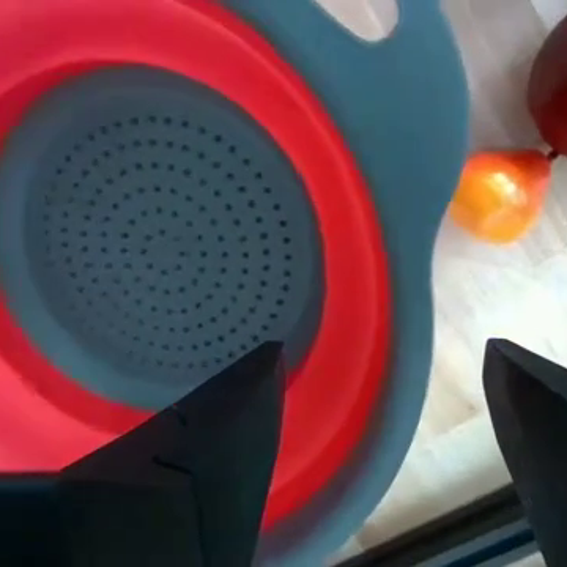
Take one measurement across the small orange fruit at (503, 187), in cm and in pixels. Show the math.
Physical span ≈ 3.0 cm
Opposite edges: (483, 240), (517, 151)
Span in pixels = √((517 - 483)² + (240 - 151)²) = 95 px
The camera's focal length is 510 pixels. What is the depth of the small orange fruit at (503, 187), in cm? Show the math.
Distance = focal length × physical span / span in pixels = 510 × 3.0 / 95 = 16.1 cm
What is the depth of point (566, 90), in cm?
14.1
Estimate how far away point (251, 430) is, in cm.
8.0
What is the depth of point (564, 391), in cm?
7.9
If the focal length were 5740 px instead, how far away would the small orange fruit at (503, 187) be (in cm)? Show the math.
Distance = focal length × physical span / span in pixels = 5740 × 3.0 / 95 = 181.3 cm
